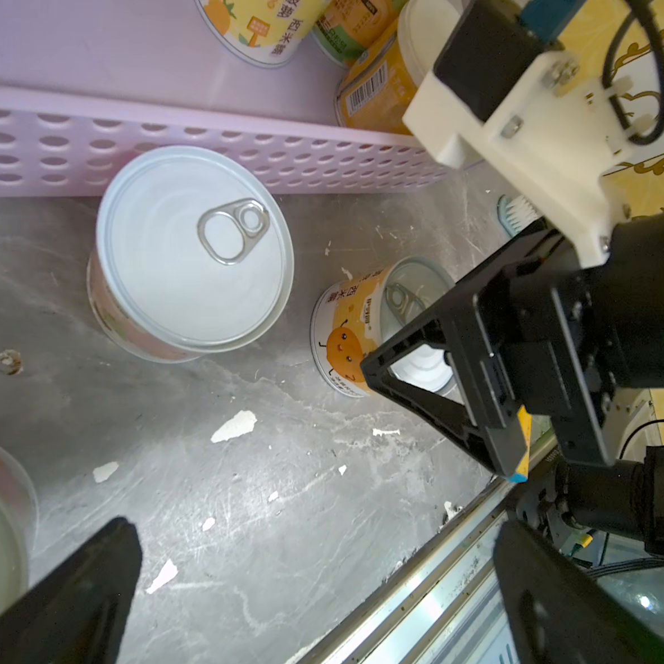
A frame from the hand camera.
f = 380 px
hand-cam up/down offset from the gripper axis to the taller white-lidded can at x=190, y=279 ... Up: 4 cm.
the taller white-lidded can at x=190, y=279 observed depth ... 14 cm.
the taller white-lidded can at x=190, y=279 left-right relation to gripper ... Left.
